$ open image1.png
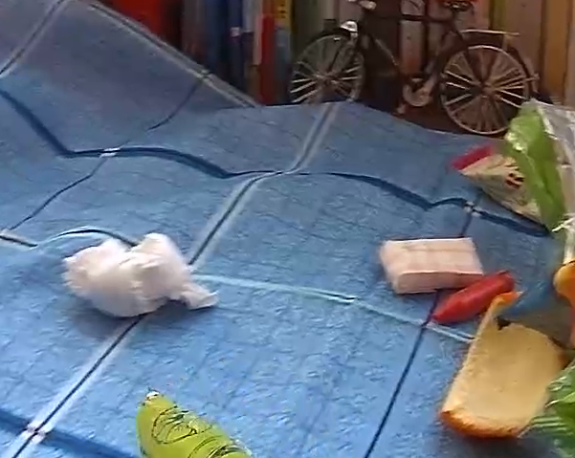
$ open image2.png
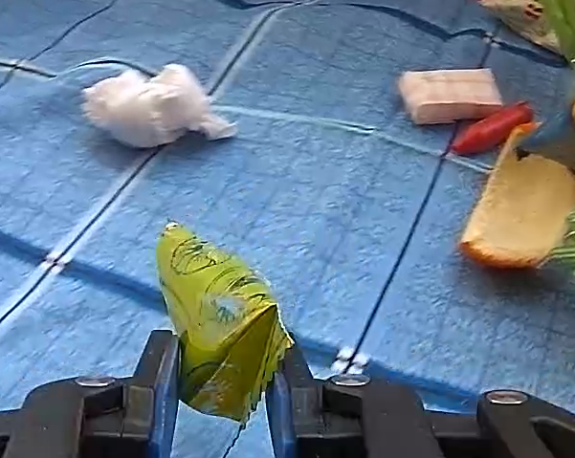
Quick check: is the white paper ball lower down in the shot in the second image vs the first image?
no
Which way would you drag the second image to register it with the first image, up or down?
down
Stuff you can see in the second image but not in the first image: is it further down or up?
down
